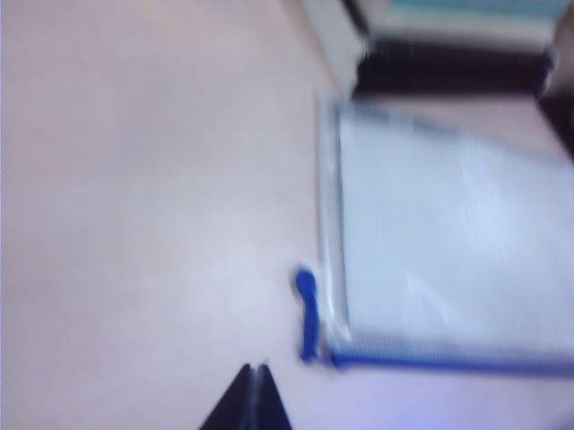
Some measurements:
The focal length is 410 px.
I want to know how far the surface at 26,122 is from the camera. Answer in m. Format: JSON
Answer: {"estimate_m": 0.259}
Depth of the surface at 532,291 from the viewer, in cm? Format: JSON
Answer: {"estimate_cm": 36.2}
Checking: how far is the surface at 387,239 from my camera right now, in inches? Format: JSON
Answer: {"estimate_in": 12.8}
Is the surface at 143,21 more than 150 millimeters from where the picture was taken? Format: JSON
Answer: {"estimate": true}
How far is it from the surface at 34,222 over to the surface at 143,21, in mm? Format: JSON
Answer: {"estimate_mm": 192}
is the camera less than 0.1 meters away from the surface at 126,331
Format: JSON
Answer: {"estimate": false}
